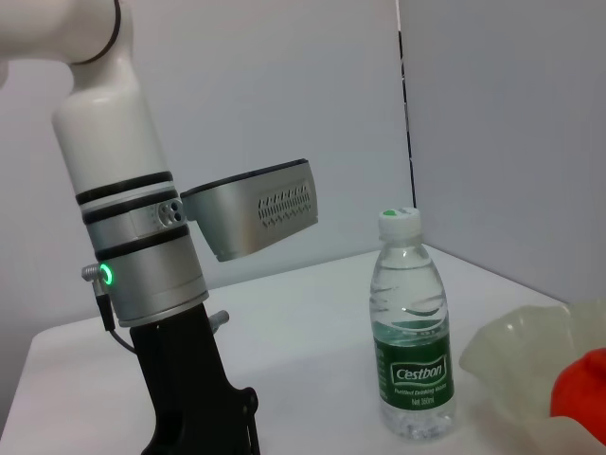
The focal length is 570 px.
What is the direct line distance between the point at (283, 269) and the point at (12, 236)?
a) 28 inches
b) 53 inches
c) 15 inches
c) 15 inches
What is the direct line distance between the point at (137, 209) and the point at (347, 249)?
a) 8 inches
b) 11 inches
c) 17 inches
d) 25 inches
d) 25 inches
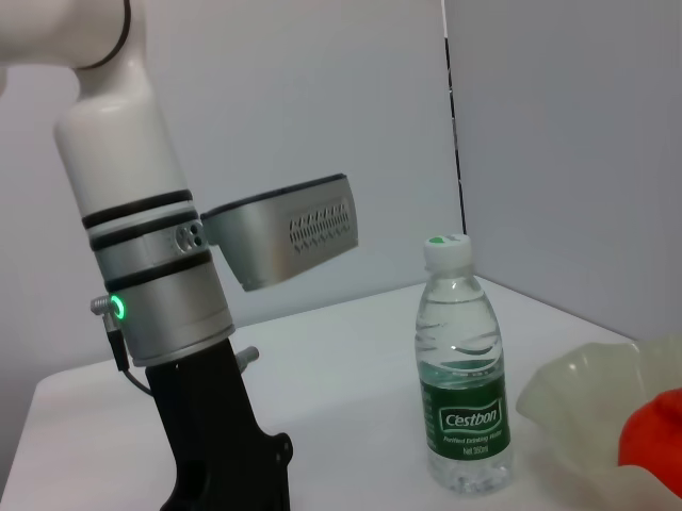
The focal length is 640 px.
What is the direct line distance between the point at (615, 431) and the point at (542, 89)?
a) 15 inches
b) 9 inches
a) 15 inches
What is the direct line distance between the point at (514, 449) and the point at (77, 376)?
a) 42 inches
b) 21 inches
b) 21 inches
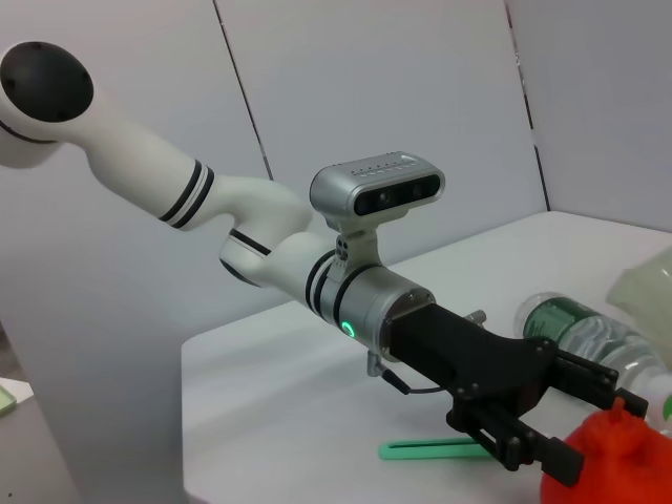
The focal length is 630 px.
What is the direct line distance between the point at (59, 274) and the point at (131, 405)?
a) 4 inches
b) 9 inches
b) 9 inches
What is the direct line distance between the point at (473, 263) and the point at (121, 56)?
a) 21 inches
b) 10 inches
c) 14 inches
a) 21 inches
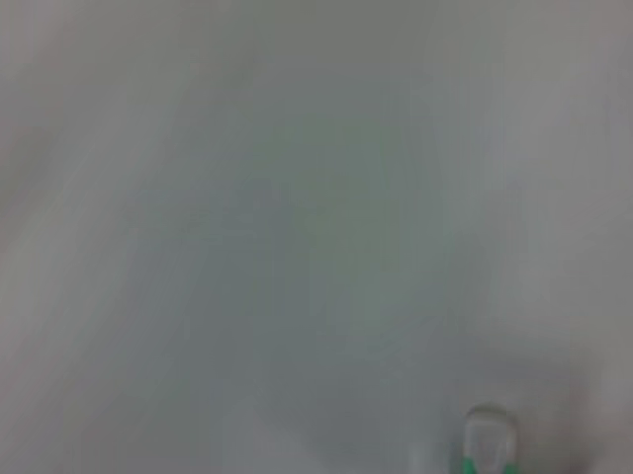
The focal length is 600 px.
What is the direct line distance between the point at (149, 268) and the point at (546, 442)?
6 inches
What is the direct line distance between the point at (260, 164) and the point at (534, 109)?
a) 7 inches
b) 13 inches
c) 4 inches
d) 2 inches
c) 4 inches
